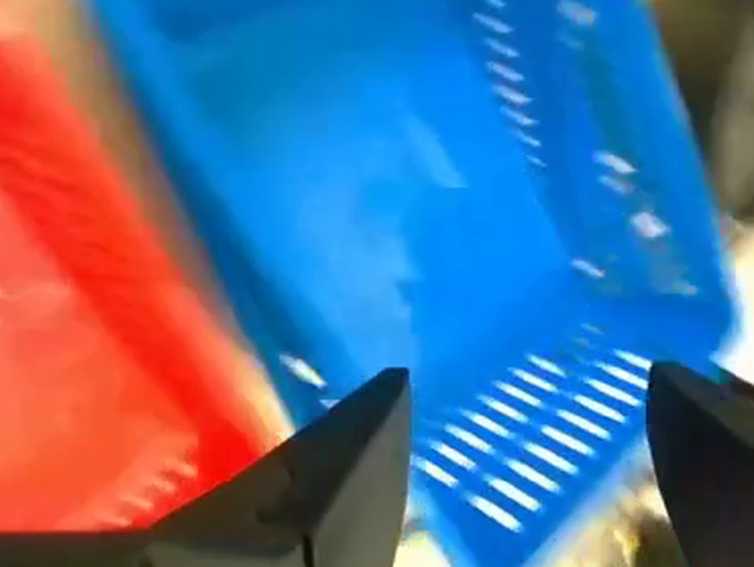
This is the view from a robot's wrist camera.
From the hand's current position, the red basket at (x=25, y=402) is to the left.
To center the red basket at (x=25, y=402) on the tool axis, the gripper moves 13.4 centimetres to the left and 4.2 centimetres down.
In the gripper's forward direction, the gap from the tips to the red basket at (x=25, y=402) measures 6.6 centimetres.
